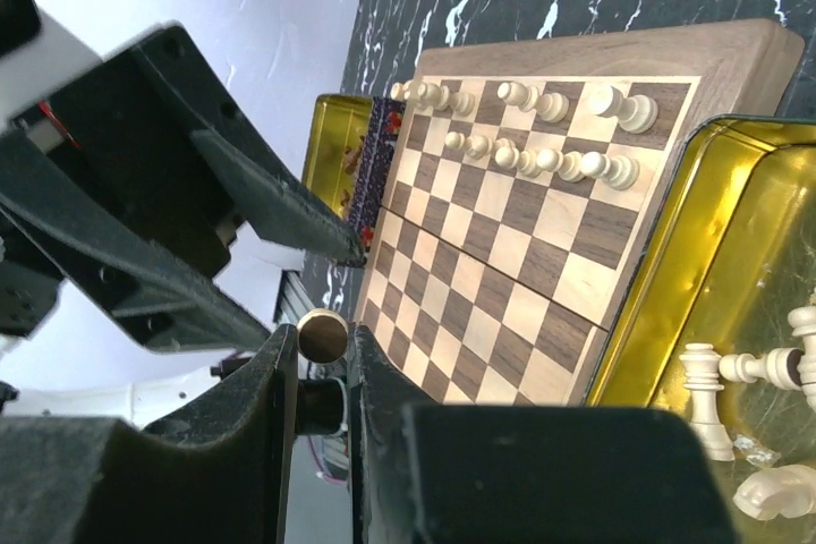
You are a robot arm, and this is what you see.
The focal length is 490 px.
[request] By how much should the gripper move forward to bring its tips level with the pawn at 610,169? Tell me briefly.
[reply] Roughly 10.5 cm.
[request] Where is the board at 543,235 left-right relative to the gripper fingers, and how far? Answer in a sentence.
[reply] That's 12.3 cm right.
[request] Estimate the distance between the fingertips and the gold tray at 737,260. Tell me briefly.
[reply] Around 18.6 cm, I'd say.
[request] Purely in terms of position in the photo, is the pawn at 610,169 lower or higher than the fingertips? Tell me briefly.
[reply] In the photo, the pawn at 610,169 appears higher than the fingertips.
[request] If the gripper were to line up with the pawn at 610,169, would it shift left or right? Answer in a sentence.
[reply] I'm going with right.
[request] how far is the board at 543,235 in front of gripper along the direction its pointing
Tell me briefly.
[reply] Roughly 11.8 cm ahead of the tips.
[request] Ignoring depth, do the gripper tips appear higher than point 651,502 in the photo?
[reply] Yes.
